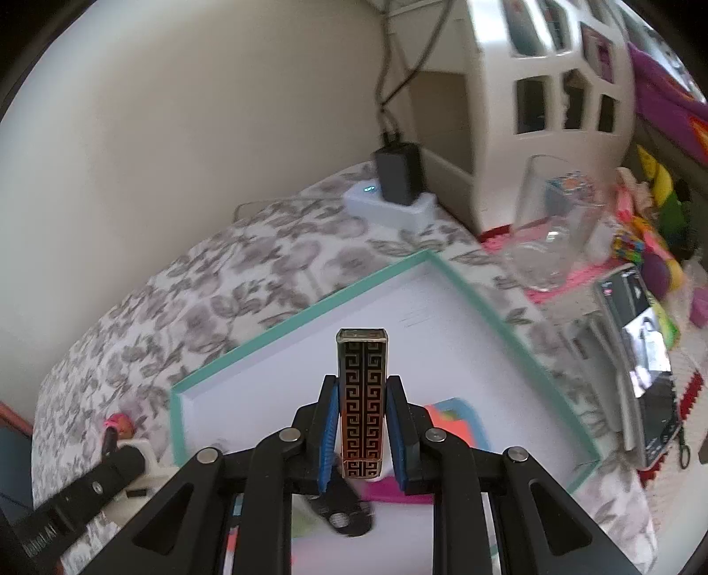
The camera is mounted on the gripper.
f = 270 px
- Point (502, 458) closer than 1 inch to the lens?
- no
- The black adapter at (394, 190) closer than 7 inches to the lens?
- no
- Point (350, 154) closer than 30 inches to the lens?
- yes
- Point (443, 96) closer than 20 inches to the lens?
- yes
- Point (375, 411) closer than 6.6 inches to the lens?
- yes
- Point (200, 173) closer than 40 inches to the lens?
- yes
